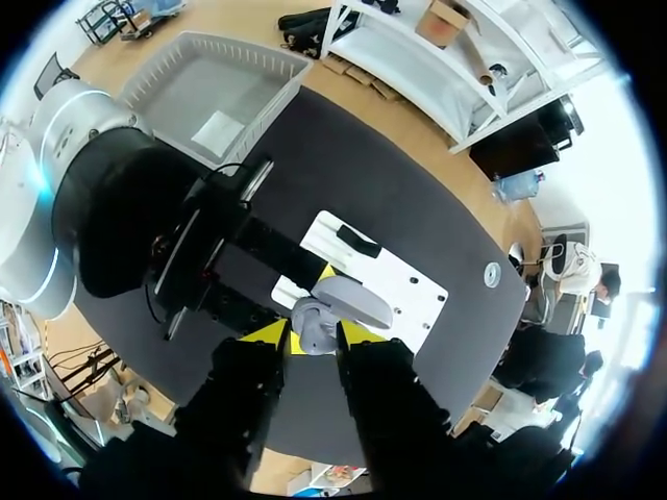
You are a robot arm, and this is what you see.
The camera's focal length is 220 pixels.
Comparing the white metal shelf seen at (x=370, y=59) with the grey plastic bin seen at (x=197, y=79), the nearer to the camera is the grey plastic bin.
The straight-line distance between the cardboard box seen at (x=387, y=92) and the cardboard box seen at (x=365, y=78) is 172 mm.
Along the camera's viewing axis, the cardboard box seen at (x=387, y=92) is 1164 mm out.
